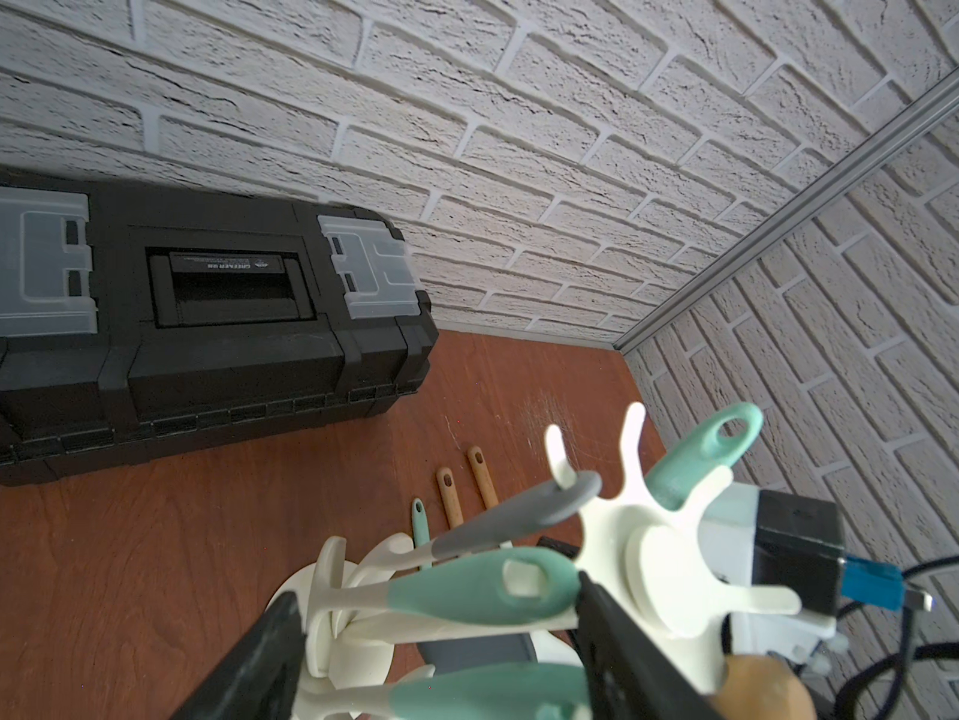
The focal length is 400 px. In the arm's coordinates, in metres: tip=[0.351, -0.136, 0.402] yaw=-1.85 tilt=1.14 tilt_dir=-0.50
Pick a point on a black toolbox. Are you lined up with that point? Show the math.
Black toolbox: at (111, 323)
Going straight down, the gripper lands at: (266, 661)
Error right in the image ≈ -0.171 m
Error up in the image ≈ 0.187 m
Image right, in the arm's axes = (cos(yaw), sin(yaw)) = (cos(-1.85), sin(-1.85)) = (-0.276, -0.961)
Image up, in the arm's axes = (-sin(yaw), cos(yaw)) = (0.961, -0.276)
Move = error right · image right + error up · image up = -0.171 · (-0.276, -0.961) + 0.187 · (0.961, -0.276) = (0.227, 0.113) m
Goal = tip + move = (0.351, -0.136) + (0.227, 0.113) = (0.578, -0.023) m
Length of the move = √(0.227² + 0.113²) = 0.254 m
Lined up (within 0.02 m)? 0.254 ≥ 0.02, so no
